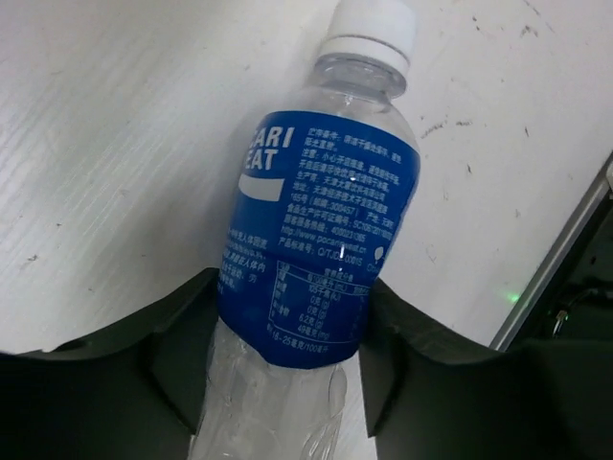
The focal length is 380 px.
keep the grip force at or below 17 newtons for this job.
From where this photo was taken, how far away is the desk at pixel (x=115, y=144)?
131 mm.
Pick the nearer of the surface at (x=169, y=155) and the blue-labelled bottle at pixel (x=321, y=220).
The blue-labelled bottle at pixel (x=321, y=220).
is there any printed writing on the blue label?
yes, there's white text on it
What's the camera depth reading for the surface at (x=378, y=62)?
116 mm.
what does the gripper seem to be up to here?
it seems to be grasping or handling a plastic drink bottle.
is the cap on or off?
the white cap is on.
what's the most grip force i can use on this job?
17 newtons
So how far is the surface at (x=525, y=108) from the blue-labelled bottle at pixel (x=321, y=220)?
186 mm.
